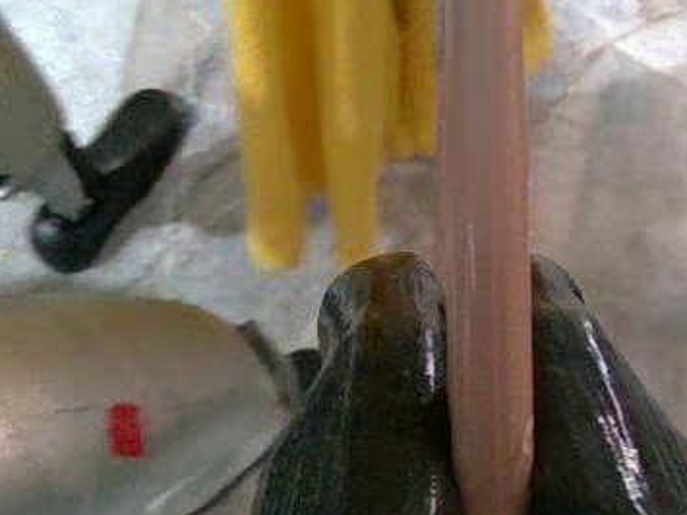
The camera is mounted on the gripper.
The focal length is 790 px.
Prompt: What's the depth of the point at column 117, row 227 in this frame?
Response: 76.6 cm.

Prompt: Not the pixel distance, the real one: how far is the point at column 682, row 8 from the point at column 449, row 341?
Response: 83.5 cm.

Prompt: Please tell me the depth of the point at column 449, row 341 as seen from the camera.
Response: 6.6 cm.

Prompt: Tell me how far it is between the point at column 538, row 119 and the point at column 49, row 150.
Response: 44.6 cm.

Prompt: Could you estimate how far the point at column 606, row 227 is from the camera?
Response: 75.1 cm.

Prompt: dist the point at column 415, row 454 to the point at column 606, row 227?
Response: 73.8 cm.

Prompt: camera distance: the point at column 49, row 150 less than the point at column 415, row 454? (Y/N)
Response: N.

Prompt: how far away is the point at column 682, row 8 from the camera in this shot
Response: 77.9 cm.

